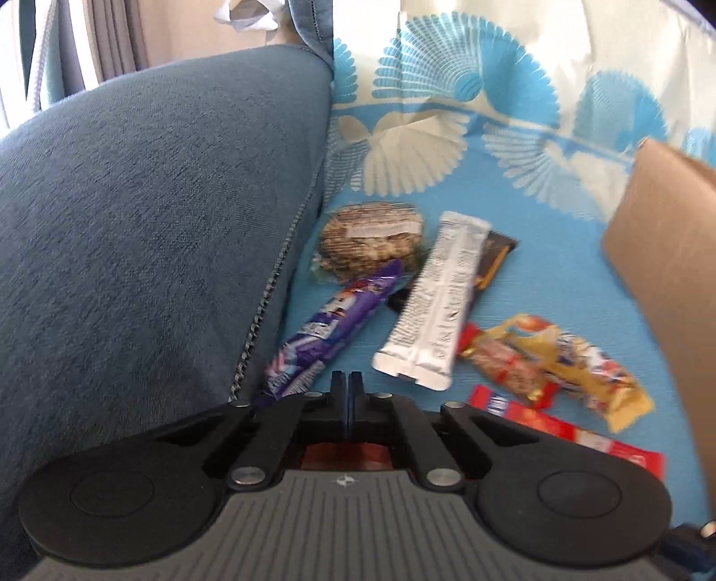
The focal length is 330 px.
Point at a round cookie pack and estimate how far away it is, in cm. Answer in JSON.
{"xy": [371, 239], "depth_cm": 23.4}
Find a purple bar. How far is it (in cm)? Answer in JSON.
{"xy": [331, 327], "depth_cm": 17.2}
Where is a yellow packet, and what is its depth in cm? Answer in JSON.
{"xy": [594, 370], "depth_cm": 13.8}
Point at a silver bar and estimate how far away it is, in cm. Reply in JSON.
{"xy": [441, 305], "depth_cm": 18.3}
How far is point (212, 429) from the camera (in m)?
0.081
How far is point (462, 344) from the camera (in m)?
0.178
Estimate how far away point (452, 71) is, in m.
0.323
